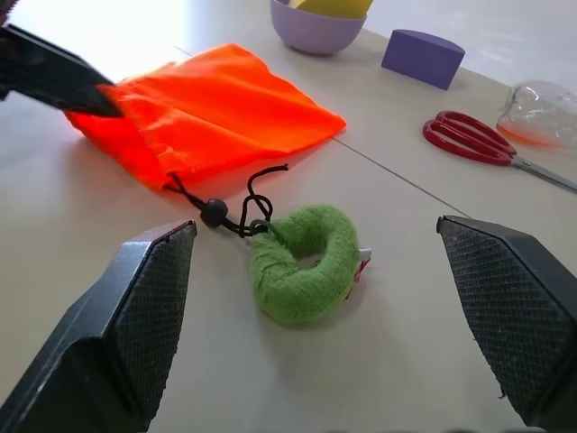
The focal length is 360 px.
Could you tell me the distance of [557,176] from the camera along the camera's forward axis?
0.348 metres

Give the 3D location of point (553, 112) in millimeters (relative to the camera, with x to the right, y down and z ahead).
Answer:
(291, -111, 384)

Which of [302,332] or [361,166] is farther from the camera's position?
[361,166]

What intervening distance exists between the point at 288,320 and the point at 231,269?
0.043 m

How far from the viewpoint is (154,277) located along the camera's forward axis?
72 mm

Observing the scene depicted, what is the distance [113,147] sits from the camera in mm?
238

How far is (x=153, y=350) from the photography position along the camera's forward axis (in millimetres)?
70

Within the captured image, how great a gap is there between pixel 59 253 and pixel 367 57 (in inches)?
20.56

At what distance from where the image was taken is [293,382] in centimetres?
15.0

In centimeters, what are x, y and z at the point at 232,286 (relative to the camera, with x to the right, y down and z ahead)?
(-2.7, 3.6, 18.2)

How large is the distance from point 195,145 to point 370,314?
0.492 ft

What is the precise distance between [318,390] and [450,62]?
1.582 feet

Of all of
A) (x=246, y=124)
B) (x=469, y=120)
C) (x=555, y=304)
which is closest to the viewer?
(x=555, y=304)

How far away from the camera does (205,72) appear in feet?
1.015

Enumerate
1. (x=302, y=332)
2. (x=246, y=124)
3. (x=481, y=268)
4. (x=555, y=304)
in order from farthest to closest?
(x=246, y=124) → (x=302, y=332) → (x=481, y=268) → (x=555, y=304)

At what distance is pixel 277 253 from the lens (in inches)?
7.21

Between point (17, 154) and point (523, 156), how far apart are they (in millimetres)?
450

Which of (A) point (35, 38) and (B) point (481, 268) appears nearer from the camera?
(B) point (481, 268)

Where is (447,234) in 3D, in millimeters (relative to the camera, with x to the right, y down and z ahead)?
(46, 6, 100)

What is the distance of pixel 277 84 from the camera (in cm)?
34.1

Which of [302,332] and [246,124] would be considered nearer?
[302,332]

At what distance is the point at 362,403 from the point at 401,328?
0.045 meters

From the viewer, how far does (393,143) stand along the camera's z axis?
1.133ft
